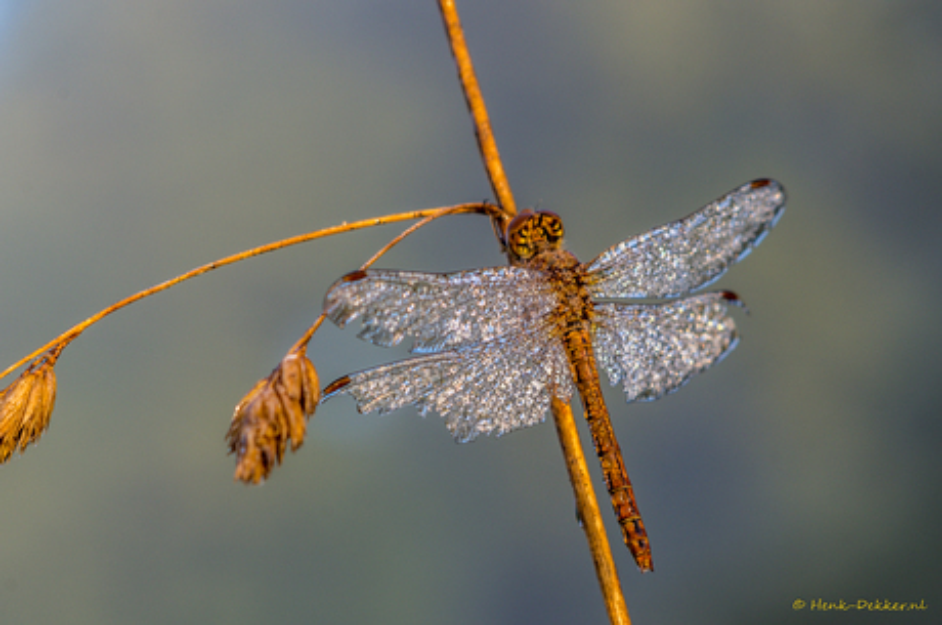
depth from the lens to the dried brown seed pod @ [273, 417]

I'd estimate 7.8cm.

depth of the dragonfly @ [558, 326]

I'd estimate 10.2cm.

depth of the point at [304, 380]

I'd estimate 8.2cm.

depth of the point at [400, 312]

I'd estimate 9.8cm.

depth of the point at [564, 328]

I'd estimate 10.2cm.

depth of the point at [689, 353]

I'd estimate 10.7cm.

